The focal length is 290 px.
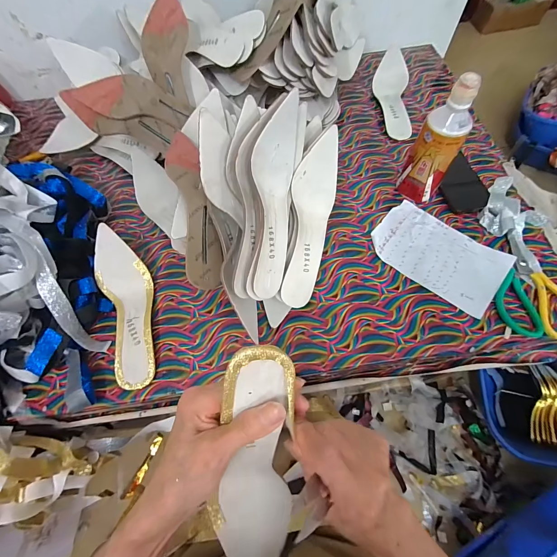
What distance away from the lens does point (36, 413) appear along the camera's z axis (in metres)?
0.414

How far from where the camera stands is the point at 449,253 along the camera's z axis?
0.499 meters

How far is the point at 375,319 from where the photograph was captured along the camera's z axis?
0.448 metres

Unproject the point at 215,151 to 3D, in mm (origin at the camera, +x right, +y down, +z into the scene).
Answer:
(-80, -160, 371)

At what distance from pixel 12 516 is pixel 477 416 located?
3.981ft

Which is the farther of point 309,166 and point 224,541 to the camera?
point 309,166

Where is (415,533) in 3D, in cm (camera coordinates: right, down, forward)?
(12.1, 22.4, 25.8)

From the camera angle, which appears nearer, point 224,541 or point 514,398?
point 224,541

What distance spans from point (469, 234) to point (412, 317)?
19.5 cm

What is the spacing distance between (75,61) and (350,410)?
3.708ft

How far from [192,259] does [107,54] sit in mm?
512

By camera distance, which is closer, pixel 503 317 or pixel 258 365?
pixel 258 365

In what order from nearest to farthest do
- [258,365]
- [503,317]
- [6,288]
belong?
[258,365] < [6,288] < [503,317]

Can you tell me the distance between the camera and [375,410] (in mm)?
1012

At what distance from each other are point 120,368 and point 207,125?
0.348 metres

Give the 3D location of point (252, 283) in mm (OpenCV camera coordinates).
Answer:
(-34, 7, 380)

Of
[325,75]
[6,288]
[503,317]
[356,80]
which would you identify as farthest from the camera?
[356,80]

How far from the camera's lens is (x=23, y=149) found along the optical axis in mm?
690

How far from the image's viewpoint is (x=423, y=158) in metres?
0.472

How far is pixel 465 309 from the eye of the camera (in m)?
0.456

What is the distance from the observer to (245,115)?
0.365 meters

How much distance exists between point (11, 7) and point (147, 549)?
0.990 meters

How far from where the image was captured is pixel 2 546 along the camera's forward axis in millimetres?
668
